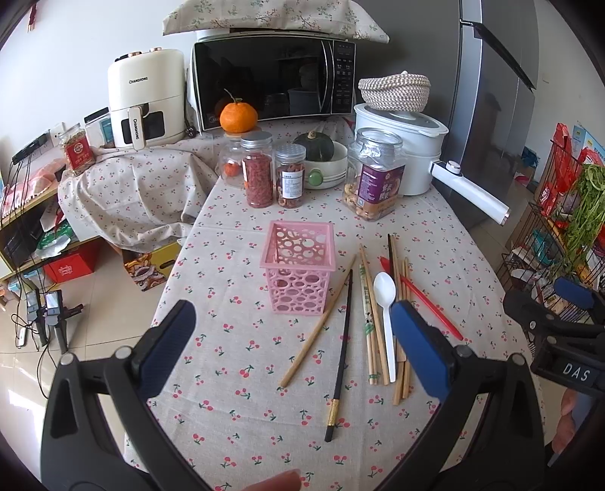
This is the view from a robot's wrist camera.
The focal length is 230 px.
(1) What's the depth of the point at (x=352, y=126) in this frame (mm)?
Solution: The point at (x=352, y=126) lies at roughly 731 mm from the camera.
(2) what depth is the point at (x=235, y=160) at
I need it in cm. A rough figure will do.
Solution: In camera coordinates, the point at (x=235, y=160) has a depth of 49 cm.
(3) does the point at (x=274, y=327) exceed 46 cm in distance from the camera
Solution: nope
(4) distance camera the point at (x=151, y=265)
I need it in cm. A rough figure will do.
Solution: Measured from the camera, the point at (x=151, y=265) is 63 cm away.
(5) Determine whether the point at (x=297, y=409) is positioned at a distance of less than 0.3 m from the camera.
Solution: yep
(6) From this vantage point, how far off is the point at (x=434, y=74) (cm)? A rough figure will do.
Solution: The point at (x=434, y=74) lies at roughly 45 cm from the camera.
